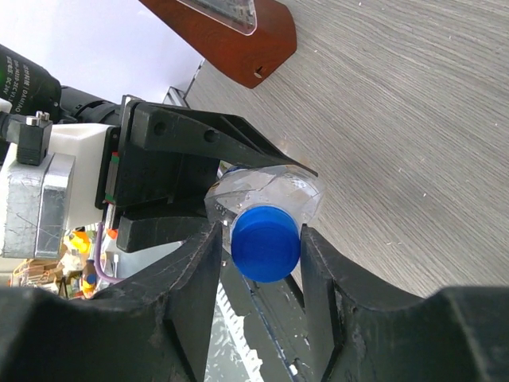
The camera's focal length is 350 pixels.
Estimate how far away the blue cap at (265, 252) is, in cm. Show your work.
Physical size ≈ 3.2 cm
Edge pixels: (265, 206), (265, 282)
Size in pixels = 282 - 206 = 76 px
Distance = focal length * physical size / size in pixels = 350 * 3.2 / 76 = 14.7 cm
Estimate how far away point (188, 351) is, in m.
0.086
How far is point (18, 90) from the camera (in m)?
0.197
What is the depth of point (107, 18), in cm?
60.8
